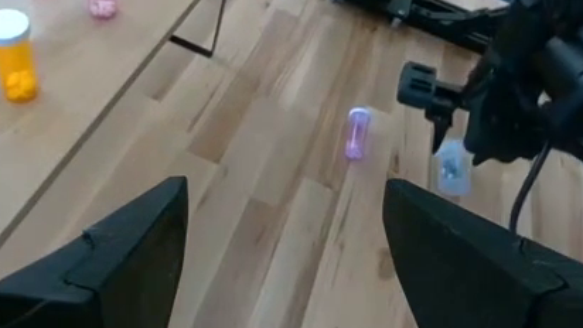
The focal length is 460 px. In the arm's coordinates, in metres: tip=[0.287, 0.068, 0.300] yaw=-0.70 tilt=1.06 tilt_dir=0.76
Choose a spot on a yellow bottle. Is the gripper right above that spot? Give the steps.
Yellow bottle: at (3, 24)
Going straight down, the gripper lands: below the picture
Gap right in the picture ≈ -0.145 m
Gap up in the picture ≈ 0.166 m
Picture right, in the arm's axes = (cos(yaw), sin(yaw)) = (cos(-0.70), sin(-0.70)) = (0.765, -0.644)
Picture up, in the arm's axes = (-sin(yaw), cos(yaw)) = (0.644, 0.765)
Move = gap right × picture right + gap up × picture up = -0.145 × (0.765, -0.644) + 0.166 × (0.644, 0.765) = (-0.004, 0.220) m
Target = tip + move = (0.287, 0.068) + (-0.004, 0.220) = (0.283, 0.288) m
Length of the move = √((-0.004)² + 0.220²) = 0.220 m
Lined up (within 0.02 m)? 0.220 ≥ 0.02, so no
